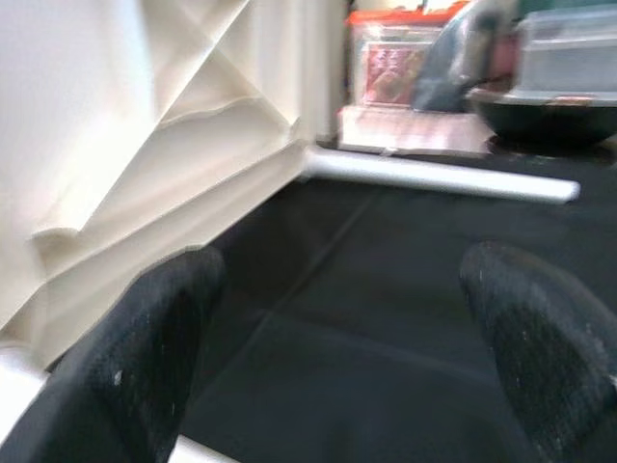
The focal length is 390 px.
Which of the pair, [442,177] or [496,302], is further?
[442,177]

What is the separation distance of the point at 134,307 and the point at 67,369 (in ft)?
0.044

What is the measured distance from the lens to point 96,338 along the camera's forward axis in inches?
2.52

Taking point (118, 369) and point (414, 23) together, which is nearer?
point (118, 369)

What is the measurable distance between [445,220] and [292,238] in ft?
0.566

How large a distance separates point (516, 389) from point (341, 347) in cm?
19.2

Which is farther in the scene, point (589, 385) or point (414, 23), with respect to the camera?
point (414, 23)

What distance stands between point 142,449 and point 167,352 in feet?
0.052

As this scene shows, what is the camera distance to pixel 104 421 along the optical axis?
5.9cm

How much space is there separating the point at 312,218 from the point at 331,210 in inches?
1.17

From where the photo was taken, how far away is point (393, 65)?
968 mm

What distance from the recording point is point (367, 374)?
0.792 feet

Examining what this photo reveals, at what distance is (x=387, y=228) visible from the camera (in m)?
0.419

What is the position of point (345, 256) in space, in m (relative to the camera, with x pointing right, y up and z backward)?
(0.035, -0.026, -0.372)

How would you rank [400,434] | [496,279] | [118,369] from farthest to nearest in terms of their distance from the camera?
[400,434] > [496,279] > [118,369]

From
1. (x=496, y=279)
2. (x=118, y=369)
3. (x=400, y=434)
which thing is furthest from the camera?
(x=400, y=434)

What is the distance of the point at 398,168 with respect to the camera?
0.488 meters

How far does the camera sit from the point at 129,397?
2.46 inches

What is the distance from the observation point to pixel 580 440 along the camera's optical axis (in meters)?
0.064

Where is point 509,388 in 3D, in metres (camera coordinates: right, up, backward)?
(0.042, -0.033, -0.082)

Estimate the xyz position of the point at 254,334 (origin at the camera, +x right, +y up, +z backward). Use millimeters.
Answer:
(-38, -75, -278)

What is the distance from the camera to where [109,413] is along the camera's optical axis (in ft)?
0.196
